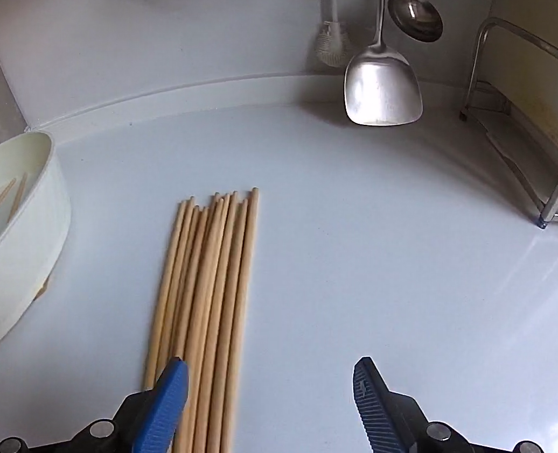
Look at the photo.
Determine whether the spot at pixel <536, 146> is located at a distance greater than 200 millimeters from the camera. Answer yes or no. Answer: yes
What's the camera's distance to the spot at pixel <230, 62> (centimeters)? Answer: Around 40.1 centimeters.
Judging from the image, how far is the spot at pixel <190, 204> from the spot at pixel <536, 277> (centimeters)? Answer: Estimated: 31.3 centimeters.
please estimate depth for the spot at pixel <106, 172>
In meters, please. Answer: The spot at pixel <106, 172> sits about 0.354 meters away.
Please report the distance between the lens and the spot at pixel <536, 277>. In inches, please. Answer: The depth is 8.7 inches.
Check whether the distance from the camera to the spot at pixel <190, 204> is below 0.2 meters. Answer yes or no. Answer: no
